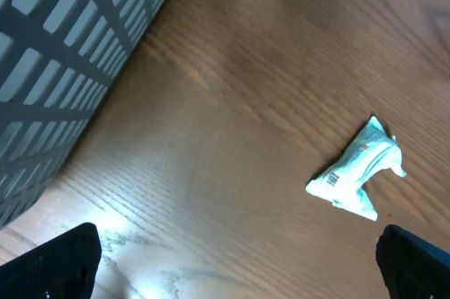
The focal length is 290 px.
Could you tell me how far to the left or right the grey slatted basket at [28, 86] is from the fingers? In inches, please.
Answer: Left by 4.0 in
What's the depth of the grey slatted basket in this frame? In inches, please.
Answer: About 5.6 in
Along the hand's up/down axis, how far is the grey slatted basket from the gripper's pointing line? In inches, please.
Answer: Up by 1.3 in
